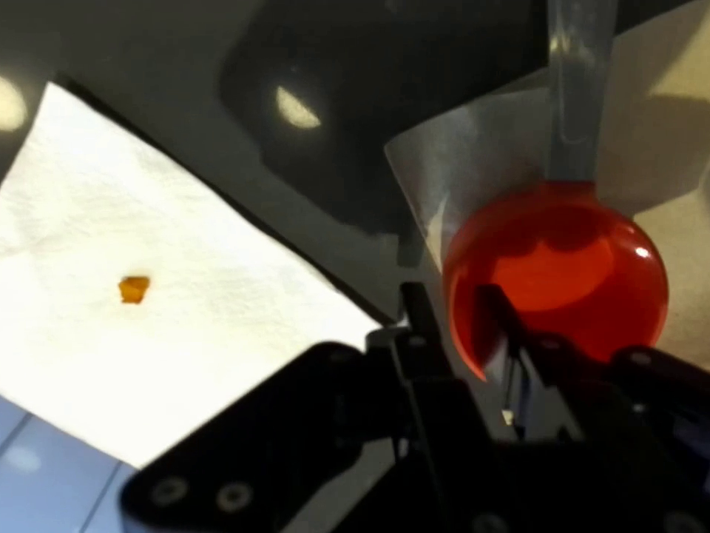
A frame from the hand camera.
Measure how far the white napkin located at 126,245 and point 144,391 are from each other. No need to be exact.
7 centimetres.

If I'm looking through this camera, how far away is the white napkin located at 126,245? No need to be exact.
20 centimetres.

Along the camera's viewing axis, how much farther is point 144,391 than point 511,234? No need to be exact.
8 centimetres.

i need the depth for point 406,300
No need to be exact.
15 centimetres.

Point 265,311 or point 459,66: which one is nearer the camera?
Point 459,66.

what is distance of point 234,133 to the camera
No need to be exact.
18 centimetres.

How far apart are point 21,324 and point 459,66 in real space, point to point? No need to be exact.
20 centimetres.

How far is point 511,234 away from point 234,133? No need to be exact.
10 centimetres.

